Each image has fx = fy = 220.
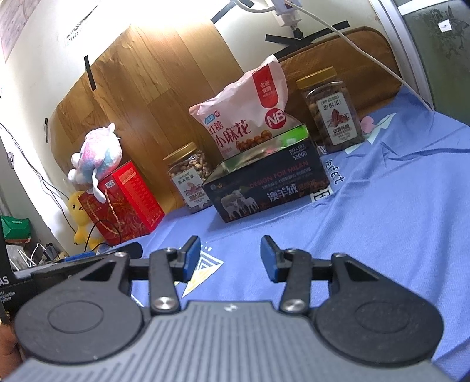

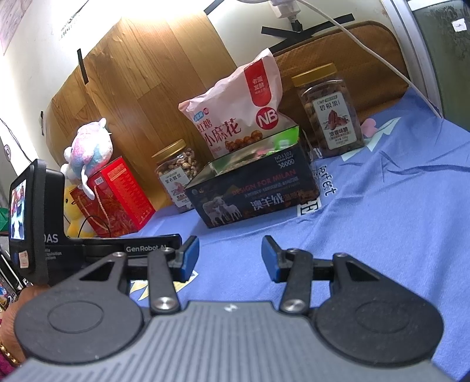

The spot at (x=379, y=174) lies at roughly 24 centimeters from the camera.
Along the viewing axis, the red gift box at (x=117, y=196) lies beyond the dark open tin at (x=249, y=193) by 19 centimeters.
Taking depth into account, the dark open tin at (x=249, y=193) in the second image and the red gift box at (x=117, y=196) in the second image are 36 centimeters apart.
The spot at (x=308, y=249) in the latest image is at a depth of 20 centimeters.
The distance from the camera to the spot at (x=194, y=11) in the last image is 37 centimeters.
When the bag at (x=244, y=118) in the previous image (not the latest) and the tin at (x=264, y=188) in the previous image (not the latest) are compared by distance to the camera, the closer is the tin.
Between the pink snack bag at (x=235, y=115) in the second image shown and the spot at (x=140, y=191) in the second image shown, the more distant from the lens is the spot at (x=140, y=191) in the second image shown.
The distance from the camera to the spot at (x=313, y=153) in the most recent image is 42 centimeters.
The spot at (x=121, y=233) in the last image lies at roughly 56 centimeters from the camera.
